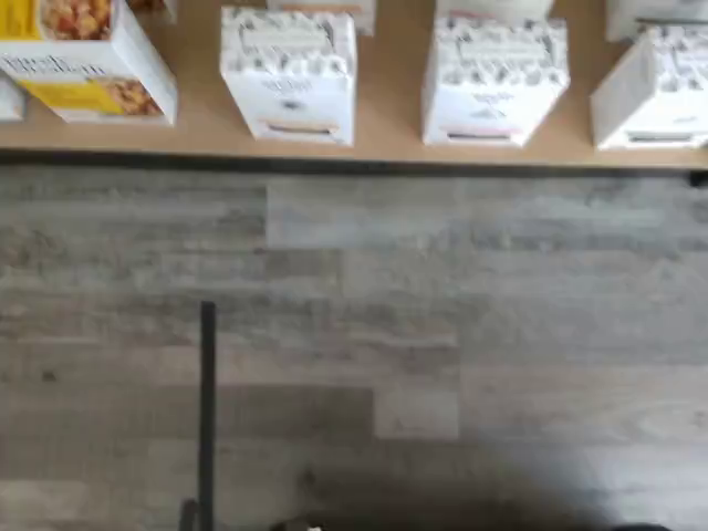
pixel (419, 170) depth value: 0.85 meters
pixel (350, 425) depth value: 0.82 meters
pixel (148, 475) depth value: 0.82 meters
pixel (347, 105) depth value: 0.68 meters
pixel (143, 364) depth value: 0.84 meters
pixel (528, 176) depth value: 0.86 meters
